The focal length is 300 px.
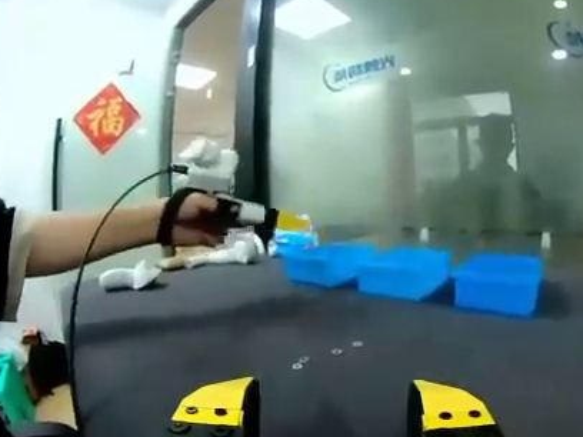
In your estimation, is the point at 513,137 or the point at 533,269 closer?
the point at 533,269

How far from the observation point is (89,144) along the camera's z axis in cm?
144.9

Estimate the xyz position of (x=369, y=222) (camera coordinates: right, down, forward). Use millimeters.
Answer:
(206, 9, 785)

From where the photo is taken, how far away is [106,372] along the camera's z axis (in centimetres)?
22.5

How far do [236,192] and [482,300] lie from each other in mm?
936

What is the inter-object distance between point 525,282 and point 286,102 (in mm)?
911

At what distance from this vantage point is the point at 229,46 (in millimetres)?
1354

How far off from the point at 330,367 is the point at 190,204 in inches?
10.75

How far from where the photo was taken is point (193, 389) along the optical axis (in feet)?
0.695

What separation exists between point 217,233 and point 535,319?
1.446ft

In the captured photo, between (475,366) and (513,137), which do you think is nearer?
(475,366)

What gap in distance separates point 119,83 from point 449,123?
1819 millimetres

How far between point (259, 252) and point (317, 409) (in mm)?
768

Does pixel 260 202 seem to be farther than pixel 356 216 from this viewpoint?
Yes

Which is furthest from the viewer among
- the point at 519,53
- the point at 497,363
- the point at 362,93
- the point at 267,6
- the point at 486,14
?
the point at 267,6

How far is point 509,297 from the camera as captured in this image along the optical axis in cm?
29.1

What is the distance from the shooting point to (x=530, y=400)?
13.4 cm

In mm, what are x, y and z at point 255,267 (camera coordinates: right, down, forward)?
(-89, 118, 723)

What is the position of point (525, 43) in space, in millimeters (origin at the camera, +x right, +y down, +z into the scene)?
(494, -413, 439)

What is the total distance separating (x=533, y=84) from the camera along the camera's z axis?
0.444 meters

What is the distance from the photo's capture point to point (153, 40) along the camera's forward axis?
1.632 meters

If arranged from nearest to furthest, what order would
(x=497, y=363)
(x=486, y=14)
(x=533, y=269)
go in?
(x=497, y=363)
(x=533, y=269)
(x=486, y=14)

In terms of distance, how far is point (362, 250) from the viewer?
0.612m
